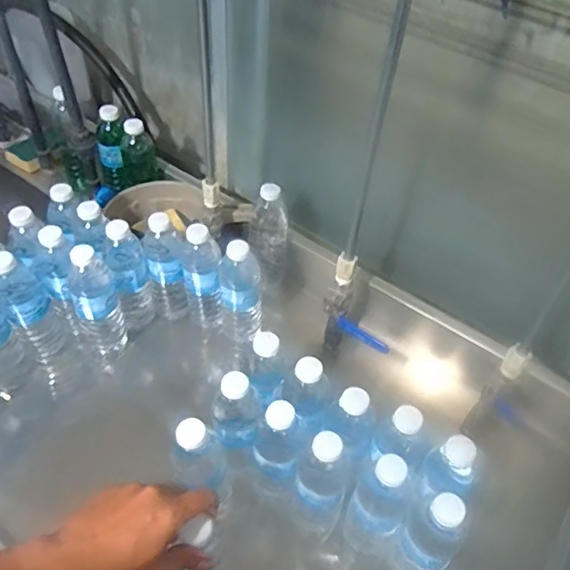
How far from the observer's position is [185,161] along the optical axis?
1216 millimetres

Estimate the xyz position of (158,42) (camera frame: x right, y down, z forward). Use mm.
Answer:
(-237, -452, 1053)

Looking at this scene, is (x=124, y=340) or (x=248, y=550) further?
(x=124, y=340)

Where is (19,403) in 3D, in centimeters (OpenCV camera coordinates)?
(-38.4, 17.2, 81.6)

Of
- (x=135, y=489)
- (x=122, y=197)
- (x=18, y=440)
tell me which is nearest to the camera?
(x=135, y=489)

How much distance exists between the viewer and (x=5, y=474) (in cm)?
78.6

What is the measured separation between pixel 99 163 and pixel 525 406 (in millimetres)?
824

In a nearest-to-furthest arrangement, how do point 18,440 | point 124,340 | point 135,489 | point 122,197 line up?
point 135,489 < point 18,440 < point 124,340 < point 122,197

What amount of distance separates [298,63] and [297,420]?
577 millimetres

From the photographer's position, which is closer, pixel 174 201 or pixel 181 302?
pixel 181 302

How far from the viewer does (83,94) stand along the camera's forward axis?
1.121 metres

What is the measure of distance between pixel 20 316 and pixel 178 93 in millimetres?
568

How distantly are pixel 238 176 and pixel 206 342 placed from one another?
31.7cm

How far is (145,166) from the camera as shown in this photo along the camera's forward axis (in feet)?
3.266

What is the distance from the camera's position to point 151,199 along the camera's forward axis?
3.291 feet

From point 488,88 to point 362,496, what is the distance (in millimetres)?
638

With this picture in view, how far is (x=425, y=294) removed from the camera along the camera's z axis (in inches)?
37.80

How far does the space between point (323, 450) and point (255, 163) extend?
58.2 centimetres

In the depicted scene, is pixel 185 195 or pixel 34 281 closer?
pixel 34 281

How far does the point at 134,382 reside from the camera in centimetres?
86.4

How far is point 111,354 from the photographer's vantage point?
88.2cm

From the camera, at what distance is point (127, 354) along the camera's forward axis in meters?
0.908

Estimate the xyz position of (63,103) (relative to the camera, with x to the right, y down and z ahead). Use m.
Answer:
(-0.392, -0.321, 0.998)
